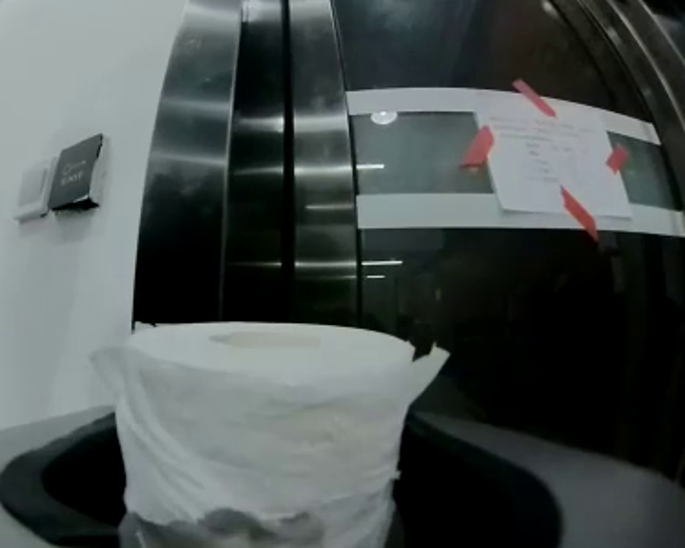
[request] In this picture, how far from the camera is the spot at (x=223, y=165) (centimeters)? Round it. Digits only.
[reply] 18
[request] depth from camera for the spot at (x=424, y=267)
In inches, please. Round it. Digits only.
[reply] 15
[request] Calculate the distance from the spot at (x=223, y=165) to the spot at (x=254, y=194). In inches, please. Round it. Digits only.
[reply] 9
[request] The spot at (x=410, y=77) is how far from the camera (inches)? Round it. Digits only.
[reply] 17
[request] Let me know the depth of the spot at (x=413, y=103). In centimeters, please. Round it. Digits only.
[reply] 43
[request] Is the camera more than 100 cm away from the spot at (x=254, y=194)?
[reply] No
